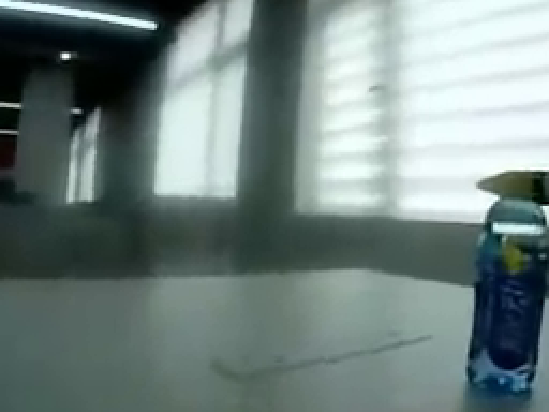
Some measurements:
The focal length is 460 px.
1. Compared with point <359, 260>, is point <528, 400> farther from the camera? Answer yes or no.
No
2. How far off is the Mizone bottle at <509, 305> from point <359, 260>? Measure in cm.
164.5 cm
3. the depth at the Mizone bottle at <509, 305>? Measure in cm.
36.0 cm
4. Would you say point <335, 69> lies more than 100 cm from where the camera is? Answer yes or no.
Yes
